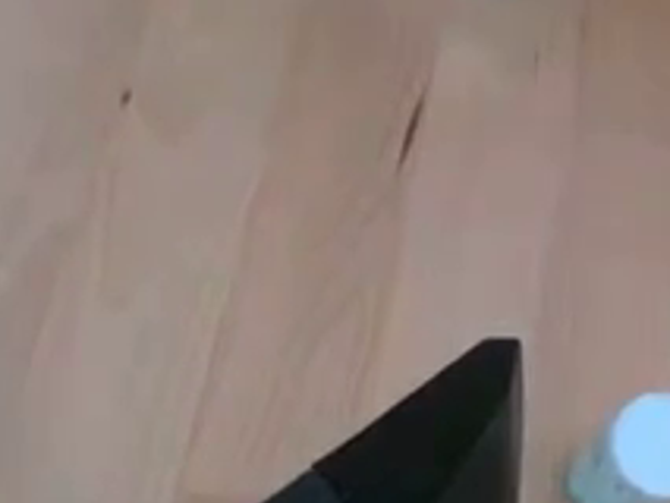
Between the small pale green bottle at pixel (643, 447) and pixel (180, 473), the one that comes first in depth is the small pale green bottle at pixel (643, 447).
